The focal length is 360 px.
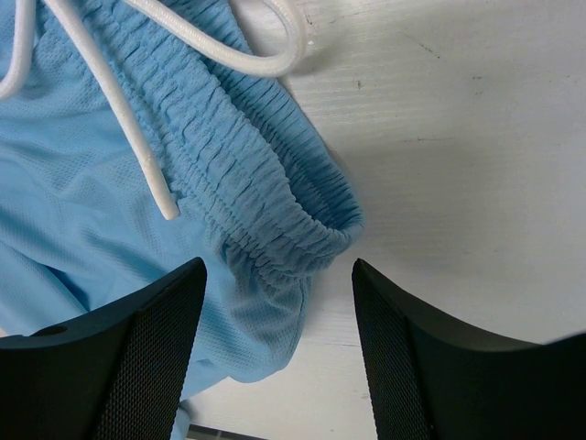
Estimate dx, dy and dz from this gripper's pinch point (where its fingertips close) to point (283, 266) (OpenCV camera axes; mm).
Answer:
(2, 0, 1)

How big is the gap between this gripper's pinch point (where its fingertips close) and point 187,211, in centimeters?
5.1

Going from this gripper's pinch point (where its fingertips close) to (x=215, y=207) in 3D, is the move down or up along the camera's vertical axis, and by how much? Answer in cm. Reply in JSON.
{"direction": "up", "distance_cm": 2.4}

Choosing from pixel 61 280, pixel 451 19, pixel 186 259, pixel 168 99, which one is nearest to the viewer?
pixel 451 19

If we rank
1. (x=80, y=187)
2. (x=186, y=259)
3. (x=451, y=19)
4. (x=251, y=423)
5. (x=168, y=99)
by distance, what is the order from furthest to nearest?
1. (x=251, y=423)
2. (x=186, y=259)
3. (x=80, y=187)
4. (x=168, y=99)
5. (x=451, y=19)

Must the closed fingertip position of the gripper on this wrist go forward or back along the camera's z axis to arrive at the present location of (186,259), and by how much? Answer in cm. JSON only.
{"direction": "forward", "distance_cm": 4.8}

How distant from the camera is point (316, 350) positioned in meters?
0.241

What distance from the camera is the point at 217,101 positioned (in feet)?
0.425

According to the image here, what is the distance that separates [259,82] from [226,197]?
47 millimetres

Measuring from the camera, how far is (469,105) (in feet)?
0.424

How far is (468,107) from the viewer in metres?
0.129

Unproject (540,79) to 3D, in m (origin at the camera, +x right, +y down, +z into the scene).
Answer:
(0.083, -0.049, 0.119)

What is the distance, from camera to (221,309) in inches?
7.77

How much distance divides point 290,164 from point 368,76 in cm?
4.6

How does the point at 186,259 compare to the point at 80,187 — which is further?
the point at 186,259

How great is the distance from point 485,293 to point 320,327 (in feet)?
0.318

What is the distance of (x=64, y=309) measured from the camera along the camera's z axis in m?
0.280

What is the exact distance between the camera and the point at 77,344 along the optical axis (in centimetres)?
6.3

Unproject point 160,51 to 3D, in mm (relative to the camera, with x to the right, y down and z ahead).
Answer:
(-48, -63, 129)

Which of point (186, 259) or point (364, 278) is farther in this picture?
point (186, 259)

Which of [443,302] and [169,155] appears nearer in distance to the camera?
[169,155]

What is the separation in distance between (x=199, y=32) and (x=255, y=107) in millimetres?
34

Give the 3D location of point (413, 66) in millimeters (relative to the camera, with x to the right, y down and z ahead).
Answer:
(43, -57, 127)

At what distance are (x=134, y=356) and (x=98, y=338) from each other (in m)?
0.016

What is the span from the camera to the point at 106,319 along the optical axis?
0.083 m

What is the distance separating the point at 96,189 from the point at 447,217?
16.7 cm

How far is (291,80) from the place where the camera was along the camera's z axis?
14.1 cm
